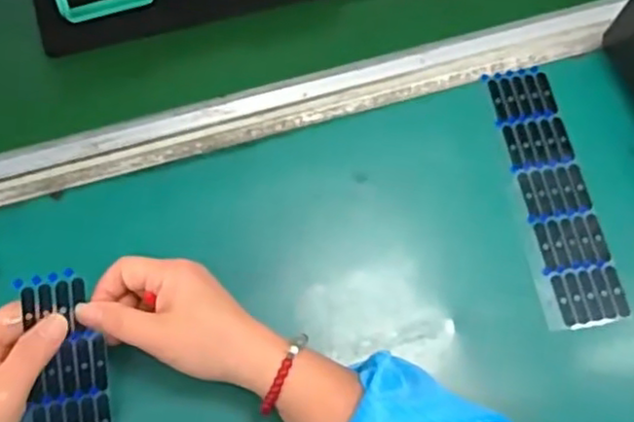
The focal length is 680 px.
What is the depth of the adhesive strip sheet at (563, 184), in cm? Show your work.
Opposite edges: (506, 72), (596, 326)
True size ≈ 19.6 cm
Apparent size = √((596 − 506)² + (326 − 72)²) = 269 px
Distance from the camera = focal length × true size / apparent size = 680 × 19.6 / 269 = 49.5 cm
